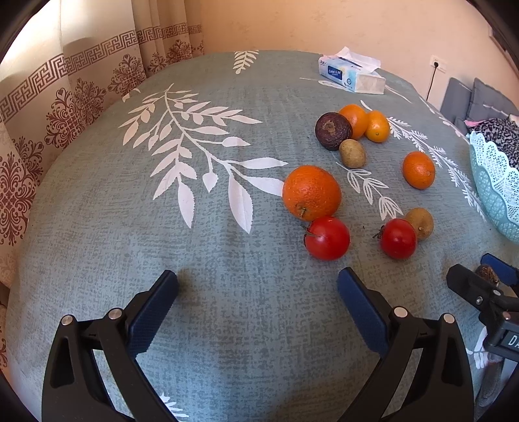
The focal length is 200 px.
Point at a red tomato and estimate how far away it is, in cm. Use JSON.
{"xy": [327, 238], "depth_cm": 10.8}
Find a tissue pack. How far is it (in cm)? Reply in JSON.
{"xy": [348, 73], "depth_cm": 27.4}
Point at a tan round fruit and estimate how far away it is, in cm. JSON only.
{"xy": [352, 153], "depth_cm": 15.7}
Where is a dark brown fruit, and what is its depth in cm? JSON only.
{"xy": [332, 126], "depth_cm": 17.5}
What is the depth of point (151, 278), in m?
0.111
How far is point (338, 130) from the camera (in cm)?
17.1
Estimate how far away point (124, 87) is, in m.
0.369
